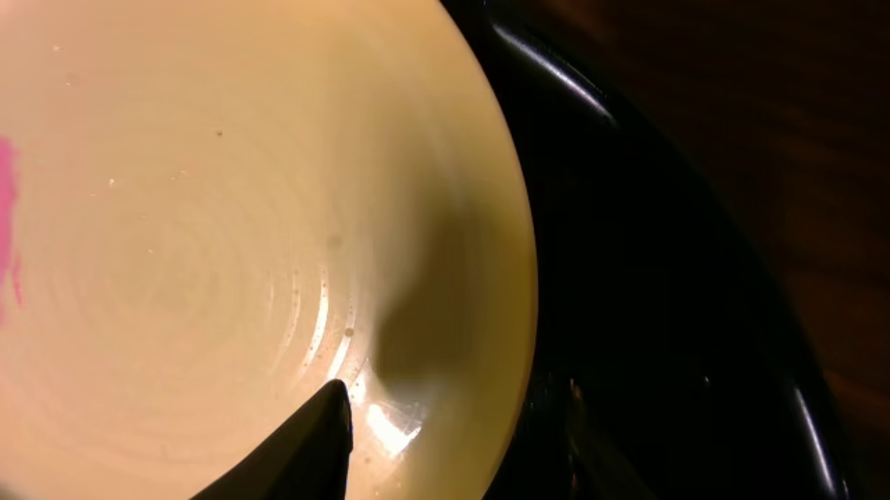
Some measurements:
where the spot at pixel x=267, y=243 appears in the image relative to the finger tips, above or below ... Above.
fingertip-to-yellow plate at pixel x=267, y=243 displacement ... 4.4 centimeters to the left, then 2.5 centimeters up, then 3.2 centimeters forward.
